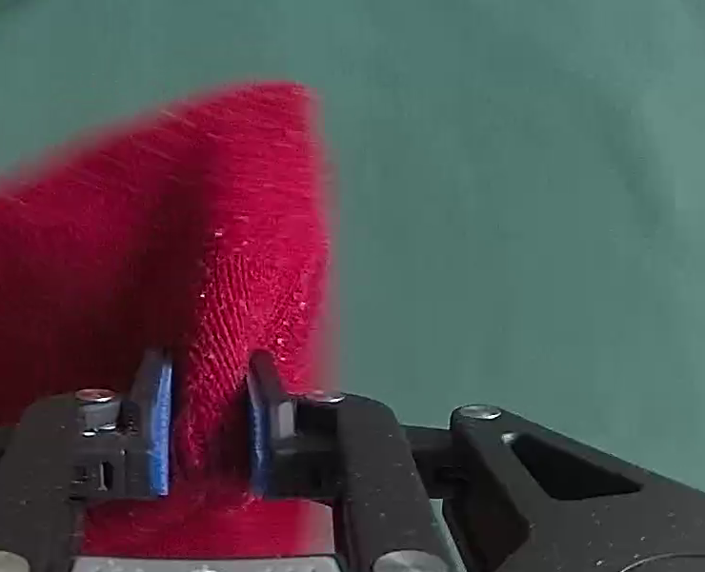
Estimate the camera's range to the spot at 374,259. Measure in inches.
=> 9.8
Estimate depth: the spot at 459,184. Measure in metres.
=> 0.251
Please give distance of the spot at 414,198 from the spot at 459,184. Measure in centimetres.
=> 1.7
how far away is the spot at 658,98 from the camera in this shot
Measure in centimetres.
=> 23.5
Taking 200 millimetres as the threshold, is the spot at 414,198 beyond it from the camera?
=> yes
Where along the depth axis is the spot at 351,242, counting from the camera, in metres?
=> 0.256
